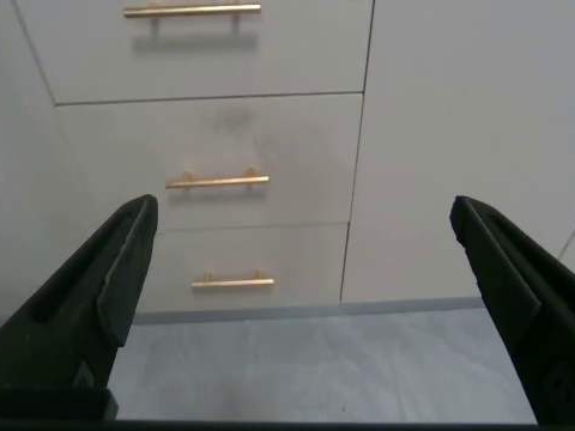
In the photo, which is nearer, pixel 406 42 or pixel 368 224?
pixel 406 42

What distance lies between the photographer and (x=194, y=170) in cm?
56.3

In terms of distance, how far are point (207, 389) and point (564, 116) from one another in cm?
73.0

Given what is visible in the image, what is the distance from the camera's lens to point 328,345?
780 millimetres

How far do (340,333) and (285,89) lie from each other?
51.5cm

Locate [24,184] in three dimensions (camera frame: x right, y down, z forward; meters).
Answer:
(-0.389, -0.045, 0.564)

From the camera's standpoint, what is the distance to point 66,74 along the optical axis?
0.459 metres

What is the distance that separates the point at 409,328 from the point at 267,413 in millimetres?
326

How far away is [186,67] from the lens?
1.520 feet

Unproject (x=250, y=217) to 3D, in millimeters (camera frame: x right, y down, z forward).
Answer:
(-60, 3, 632)

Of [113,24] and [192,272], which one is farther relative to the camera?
[192,272]

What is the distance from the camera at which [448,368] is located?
29.40 inches

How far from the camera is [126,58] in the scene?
0.451m

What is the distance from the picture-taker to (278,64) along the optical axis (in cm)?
46.8

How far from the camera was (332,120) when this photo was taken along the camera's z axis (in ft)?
1.713

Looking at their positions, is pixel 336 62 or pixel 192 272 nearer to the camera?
pixel 336 62

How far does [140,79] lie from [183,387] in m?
0.557

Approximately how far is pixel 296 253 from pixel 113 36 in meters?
0.433

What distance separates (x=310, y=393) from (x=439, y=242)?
1.180 feet

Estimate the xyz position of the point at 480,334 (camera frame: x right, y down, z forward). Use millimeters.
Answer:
(387, 239, 788)

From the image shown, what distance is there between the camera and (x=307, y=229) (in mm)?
658
